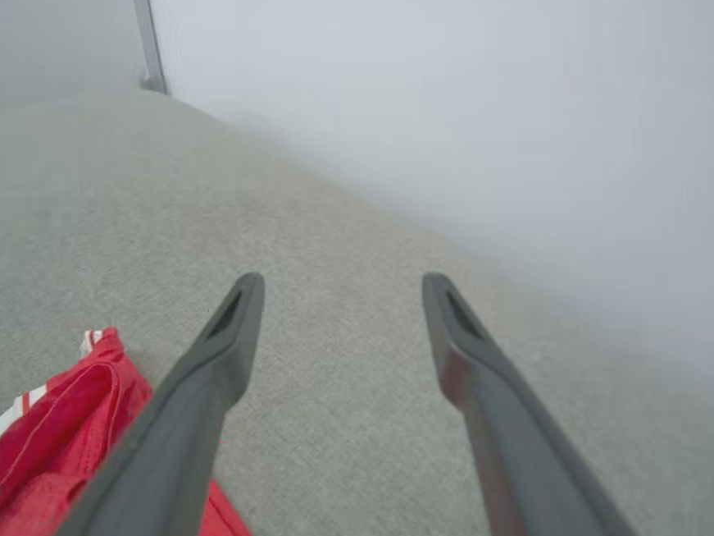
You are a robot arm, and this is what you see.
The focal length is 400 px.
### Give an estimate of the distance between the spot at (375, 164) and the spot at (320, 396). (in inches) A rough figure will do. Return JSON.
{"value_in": 18}

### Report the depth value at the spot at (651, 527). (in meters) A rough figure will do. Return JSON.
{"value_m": 0.24}

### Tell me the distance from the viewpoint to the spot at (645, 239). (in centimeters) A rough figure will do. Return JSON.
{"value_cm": 45}

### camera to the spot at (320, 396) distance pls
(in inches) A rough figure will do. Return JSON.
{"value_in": 10}

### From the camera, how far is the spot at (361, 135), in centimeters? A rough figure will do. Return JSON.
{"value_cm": 64}

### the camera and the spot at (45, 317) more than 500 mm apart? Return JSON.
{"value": false}

